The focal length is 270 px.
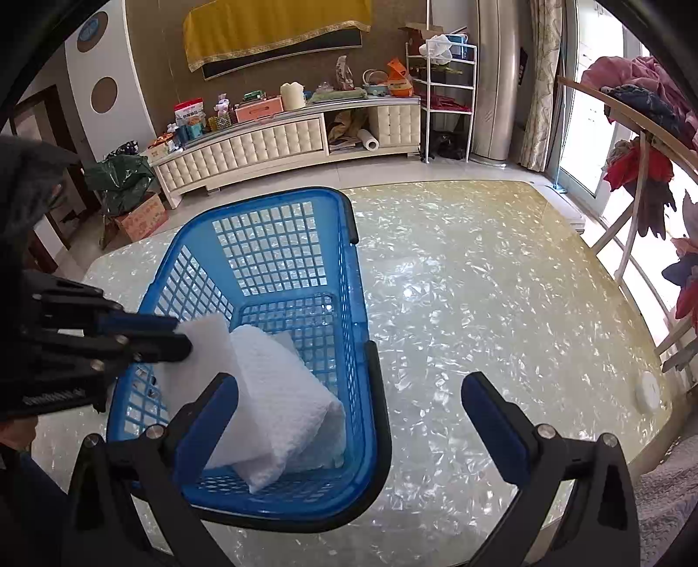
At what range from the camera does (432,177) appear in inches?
53.11

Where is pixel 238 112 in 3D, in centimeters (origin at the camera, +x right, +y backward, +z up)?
(-61.4, -111.3, 100.7)

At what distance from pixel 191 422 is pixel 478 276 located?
0.342 metres

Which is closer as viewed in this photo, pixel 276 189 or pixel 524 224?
pixel 524 224

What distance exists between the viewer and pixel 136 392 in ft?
0.432

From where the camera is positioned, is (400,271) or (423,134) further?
(423,134)

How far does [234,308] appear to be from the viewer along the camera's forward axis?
0.308 m

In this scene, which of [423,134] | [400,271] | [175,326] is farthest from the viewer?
[423,134]

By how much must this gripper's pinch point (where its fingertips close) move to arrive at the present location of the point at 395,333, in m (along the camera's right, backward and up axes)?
(0.046, -0.154, -0.003)

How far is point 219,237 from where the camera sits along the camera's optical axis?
0.257 metres

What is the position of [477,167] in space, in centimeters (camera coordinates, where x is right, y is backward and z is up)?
(81.0, -143.7, 83.3)

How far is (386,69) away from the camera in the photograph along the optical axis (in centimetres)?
122.2

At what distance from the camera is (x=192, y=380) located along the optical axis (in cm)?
13.5

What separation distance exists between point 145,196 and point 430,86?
5.938ft

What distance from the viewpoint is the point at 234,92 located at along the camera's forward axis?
1.236 meters

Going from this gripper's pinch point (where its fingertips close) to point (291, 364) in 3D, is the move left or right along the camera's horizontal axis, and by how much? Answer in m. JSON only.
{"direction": "left", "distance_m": 0.044}

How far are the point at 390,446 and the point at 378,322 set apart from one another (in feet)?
0.647

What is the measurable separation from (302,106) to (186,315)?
1.438m

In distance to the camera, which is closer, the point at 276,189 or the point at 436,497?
the point at 436,497

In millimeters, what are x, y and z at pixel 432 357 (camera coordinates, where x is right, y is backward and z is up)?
(83, -261, -62)

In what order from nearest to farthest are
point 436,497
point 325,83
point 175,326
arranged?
point 175,326, point 436,497, point 325,83

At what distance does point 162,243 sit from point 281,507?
1.845 feet

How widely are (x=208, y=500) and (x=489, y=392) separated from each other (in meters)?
0.131

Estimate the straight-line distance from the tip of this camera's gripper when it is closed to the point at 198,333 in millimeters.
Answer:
99

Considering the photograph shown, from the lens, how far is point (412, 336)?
0.916 feet

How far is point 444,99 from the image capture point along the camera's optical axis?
1.272 meters

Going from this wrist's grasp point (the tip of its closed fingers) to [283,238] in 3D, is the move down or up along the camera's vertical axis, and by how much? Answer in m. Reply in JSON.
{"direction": "up", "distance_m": 0.098}
